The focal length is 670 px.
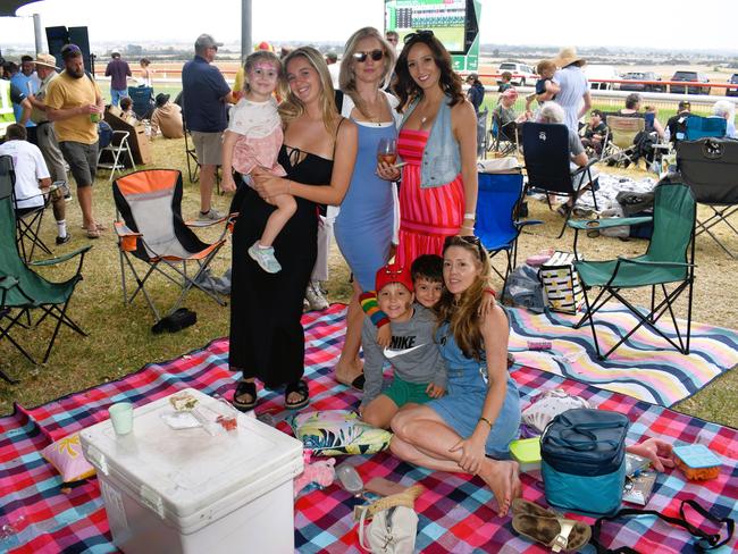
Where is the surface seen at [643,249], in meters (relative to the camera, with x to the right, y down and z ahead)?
(2.52, -0.26, 6.13)

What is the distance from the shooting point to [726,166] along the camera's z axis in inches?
227

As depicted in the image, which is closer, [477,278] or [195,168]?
[477,278]

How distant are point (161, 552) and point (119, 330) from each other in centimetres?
251

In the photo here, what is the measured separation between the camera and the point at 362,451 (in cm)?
285

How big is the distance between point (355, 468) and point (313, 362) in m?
1.09

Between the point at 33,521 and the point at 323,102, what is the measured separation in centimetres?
197

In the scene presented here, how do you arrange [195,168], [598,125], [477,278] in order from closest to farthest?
[477,278] → [195,168] → [598,125]

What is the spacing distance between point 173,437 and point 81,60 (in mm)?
4713

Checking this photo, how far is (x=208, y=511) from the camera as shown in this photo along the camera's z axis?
1.88 meters

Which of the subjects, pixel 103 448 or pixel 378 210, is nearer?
pixel 103 448

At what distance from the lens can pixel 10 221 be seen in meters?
3.93

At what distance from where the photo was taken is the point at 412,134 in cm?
305

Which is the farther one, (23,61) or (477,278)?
(23,61)

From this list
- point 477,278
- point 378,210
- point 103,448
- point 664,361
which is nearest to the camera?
point 103,448

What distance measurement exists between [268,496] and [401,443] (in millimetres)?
860

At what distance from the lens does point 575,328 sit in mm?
4320

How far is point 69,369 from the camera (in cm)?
376

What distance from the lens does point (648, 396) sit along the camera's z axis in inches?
137

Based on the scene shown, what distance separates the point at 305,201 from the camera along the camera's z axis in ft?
9.72

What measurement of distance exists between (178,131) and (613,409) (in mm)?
10606

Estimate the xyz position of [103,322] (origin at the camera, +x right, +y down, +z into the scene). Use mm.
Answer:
(-1751, 304, 4402)

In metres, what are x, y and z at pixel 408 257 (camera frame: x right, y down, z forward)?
(0.19, -0.10, 3.24)
